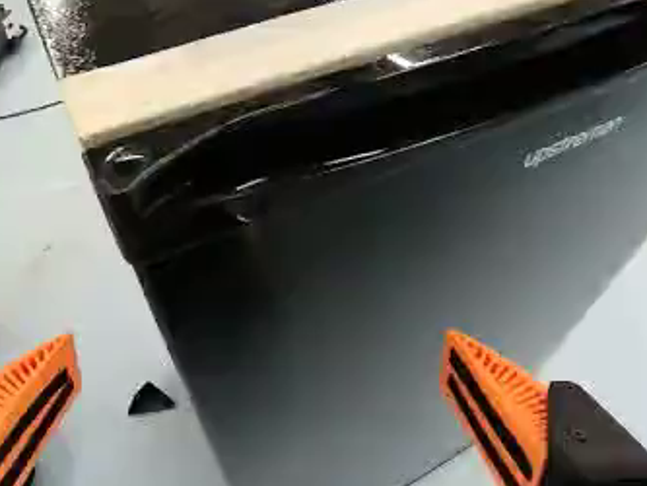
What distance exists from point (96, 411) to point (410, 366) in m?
0.708

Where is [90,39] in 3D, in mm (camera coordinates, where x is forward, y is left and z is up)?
(202, 108, 95)

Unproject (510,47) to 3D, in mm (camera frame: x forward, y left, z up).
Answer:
(207, -77, 82)

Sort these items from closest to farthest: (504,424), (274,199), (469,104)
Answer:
(504,424)
(274,199)
(469,104)

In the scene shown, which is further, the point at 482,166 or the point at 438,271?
the point at 438,271

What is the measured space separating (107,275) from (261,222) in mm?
1009

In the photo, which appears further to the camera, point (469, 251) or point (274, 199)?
point (469, 251)

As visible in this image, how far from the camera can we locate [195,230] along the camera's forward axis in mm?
162

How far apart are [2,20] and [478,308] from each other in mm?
2228

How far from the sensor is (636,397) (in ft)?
3.044

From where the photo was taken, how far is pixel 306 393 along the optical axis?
321 mm

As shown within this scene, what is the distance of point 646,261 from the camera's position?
3.789 feet

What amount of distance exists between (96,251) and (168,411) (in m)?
0.482

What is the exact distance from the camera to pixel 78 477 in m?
0.755

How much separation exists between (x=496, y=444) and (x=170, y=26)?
0.214 metres

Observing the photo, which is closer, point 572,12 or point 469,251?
point 572,12

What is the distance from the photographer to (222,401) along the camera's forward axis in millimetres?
268

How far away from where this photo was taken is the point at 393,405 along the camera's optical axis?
1.447 ft

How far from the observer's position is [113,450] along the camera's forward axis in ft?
2.593

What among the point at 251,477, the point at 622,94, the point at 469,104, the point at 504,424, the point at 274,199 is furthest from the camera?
the point at 251,477

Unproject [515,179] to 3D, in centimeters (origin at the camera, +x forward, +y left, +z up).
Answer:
(26.1, -9.9, 3.3)

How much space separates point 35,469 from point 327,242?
0.851 metres

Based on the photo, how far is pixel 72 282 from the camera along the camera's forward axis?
1.033m
